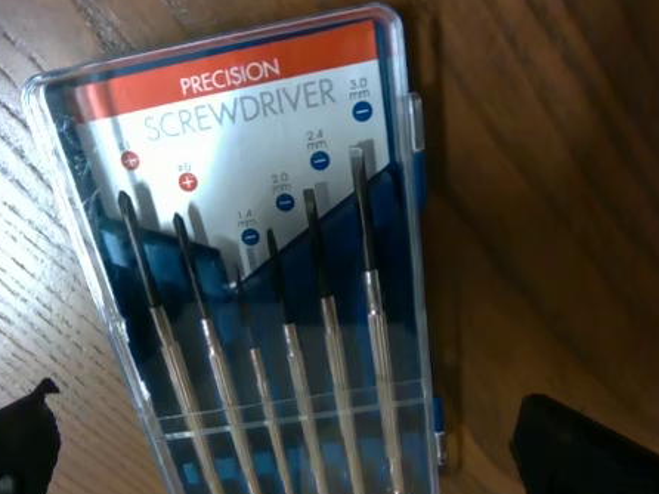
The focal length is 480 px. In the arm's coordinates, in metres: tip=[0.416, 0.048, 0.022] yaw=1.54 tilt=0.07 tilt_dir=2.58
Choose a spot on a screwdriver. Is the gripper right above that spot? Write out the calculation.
Screwdriver: pixel (178, 373)
Going straight down, the gripper lands at: (276, 347)
Offset right in the picture ≈ -0.026 m
Offset up in the picture ≈ -0.007 m
Picture right, in the arm's axes = (cos(yaw), sin(yaw)) = (cos(1.54), sin(1.54)) = (0.031, 1.000)
Picture up, in the arm's axes = (-sin(yaw), cos(yaw)) = (-1.000, 0.031)
Move = offset right · picture right + offset up · picture up = -0.026 · (0.031, 1.000) + (-0.007) · (-1.000, 0.031) = (0.006, -0.026) m
New position = tip + move = (0.416, 0.048) + (0.006, -0.026) = (0.422, 0.022) m
Length of the move = √(0.006² + (-0.026)²) = 0.027 m
Lined up (within 0.02 m)? 0.027 ≥ 0.02, so no
